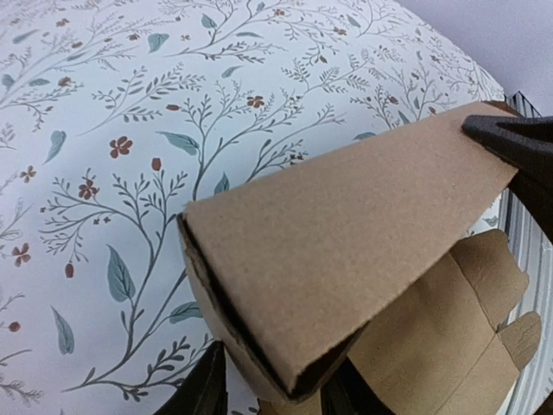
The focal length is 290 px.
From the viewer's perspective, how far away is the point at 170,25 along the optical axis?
240 mm

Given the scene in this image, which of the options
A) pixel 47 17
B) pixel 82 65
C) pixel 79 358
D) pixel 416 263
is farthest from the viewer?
pixel 47 17

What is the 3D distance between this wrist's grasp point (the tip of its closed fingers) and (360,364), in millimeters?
85

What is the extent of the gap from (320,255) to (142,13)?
312mm

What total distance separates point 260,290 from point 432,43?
0.495 meters

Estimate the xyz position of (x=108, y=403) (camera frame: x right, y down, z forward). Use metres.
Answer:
(-0.083, 0.100, 0.108)

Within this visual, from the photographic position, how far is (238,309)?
5.4cm

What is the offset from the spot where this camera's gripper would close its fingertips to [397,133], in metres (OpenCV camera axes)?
(0.045, -0.078, 0.008)

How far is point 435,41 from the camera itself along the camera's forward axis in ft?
1.281

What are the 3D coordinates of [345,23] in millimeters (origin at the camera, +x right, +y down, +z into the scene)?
(90, -227, 320)

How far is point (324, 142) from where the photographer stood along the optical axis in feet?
0.703

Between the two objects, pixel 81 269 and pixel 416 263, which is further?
pixel 81 269

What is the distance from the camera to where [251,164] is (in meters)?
0.189

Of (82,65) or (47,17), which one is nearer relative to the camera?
(82,65)

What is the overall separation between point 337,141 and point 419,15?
1.517ft

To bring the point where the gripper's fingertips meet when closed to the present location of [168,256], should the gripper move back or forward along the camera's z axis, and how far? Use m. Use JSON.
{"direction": "forward", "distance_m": 0.059}

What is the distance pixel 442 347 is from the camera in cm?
16.3

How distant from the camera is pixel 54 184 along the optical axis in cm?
14.9

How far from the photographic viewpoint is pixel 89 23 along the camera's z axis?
220 mm

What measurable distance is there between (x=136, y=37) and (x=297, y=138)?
179 millimetres

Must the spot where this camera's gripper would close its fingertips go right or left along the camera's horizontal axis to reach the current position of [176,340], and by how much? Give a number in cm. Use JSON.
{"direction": "left", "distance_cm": 5.0}

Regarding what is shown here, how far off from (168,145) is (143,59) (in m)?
0.098

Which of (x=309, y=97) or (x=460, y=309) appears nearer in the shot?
(x=460, y=309)

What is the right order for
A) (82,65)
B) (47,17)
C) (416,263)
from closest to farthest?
(416,263) → (82,65) → (47,17)

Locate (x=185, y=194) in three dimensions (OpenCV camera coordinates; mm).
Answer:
(-53, -5, 169)

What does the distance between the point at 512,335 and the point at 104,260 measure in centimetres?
30.6

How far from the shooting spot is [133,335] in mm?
128
